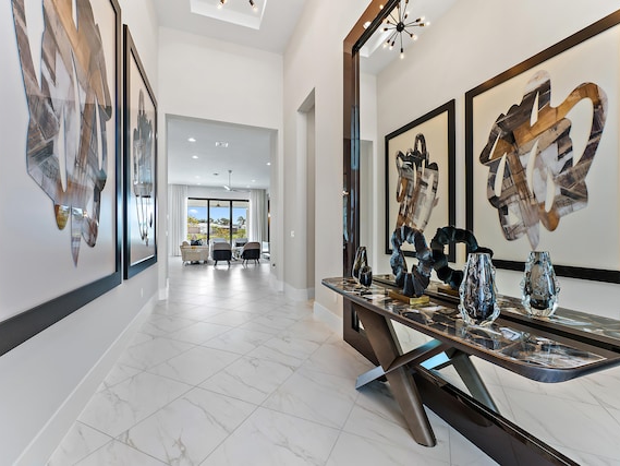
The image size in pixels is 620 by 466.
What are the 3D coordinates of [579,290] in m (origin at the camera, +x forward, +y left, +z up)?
(1.17, -1.09, -0.23)

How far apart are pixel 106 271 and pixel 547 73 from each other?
282 cm

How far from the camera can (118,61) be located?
2.50m

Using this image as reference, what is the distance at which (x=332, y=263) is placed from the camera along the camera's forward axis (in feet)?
11.0

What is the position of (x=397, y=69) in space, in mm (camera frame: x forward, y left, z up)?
(2273, -673, 1254)

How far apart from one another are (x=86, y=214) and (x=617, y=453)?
8.93ft

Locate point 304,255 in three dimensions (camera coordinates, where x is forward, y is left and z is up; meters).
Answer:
(4.79, 0.08, -0.36)

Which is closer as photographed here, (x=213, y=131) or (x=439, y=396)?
(x=439, y=396)

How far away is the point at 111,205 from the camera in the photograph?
7.64 ft

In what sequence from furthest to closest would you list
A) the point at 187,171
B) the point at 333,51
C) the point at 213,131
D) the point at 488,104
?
1. the point at 187,171
2. the point at 213,131
3. the point at 333,51
4. the point at 488,104

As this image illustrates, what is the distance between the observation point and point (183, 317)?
3860 millimetres

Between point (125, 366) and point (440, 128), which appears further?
point (125, 366)

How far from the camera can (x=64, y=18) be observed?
5.14 feet

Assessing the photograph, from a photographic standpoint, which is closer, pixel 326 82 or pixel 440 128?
pixel 440 128

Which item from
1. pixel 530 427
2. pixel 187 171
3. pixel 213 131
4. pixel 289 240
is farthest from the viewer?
pixel 187 171

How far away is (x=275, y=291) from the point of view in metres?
5.41

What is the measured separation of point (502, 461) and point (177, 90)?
223 inches

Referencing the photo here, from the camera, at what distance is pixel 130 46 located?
2.87 metres

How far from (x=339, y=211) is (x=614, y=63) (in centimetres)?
230

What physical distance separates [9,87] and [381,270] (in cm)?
231

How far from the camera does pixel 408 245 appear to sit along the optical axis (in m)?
2.07

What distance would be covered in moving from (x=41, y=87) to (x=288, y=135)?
407cm

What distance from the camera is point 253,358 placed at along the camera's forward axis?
8.44 feet
